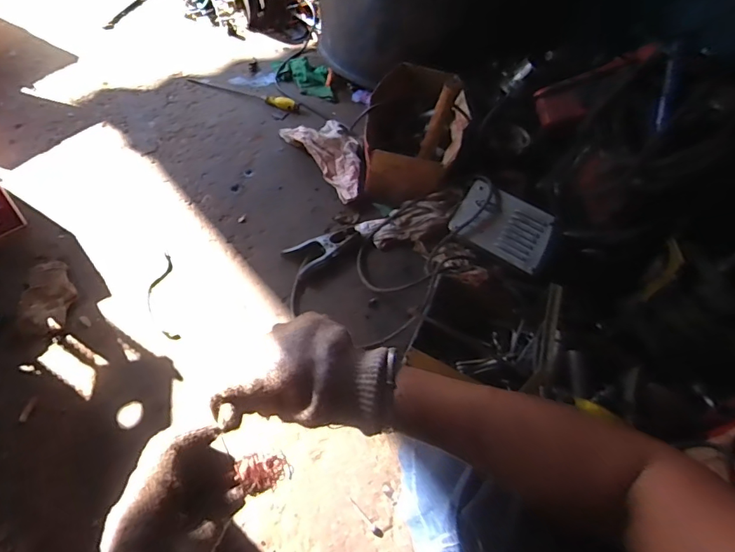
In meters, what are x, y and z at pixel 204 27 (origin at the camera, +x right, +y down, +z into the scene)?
(-0.586, -0.892, 1.569)

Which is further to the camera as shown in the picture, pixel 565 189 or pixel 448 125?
pixel 448 125

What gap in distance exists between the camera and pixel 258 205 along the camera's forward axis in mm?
1162

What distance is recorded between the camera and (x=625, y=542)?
33.1cm

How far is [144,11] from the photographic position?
1635 millimetres

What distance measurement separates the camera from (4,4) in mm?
1463

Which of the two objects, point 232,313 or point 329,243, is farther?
point 329,243

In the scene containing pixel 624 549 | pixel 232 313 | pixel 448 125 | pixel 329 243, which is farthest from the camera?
pixel 448 125

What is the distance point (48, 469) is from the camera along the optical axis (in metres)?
0.751

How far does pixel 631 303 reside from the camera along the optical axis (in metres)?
0.978

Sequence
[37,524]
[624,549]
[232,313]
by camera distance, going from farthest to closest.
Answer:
[232,313] > [37,524] > [624,549]

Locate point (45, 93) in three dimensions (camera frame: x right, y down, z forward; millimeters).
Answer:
(-994, -563, 1314)

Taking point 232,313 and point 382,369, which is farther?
point 232,313

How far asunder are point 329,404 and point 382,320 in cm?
65.7

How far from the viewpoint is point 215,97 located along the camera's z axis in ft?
4.533

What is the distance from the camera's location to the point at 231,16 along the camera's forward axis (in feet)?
5.260

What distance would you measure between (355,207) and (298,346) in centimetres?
84.0

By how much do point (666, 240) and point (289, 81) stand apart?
1116 mm

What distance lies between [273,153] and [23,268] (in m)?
0.661

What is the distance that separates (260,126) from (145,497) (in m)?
1.181

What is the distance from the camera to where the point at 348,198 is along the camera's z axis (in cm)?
116.0

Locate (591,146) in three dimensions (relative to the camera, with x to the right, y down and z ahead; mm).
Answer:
(471, -276, 1024)

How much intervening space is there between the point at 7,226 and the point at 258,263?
606mm
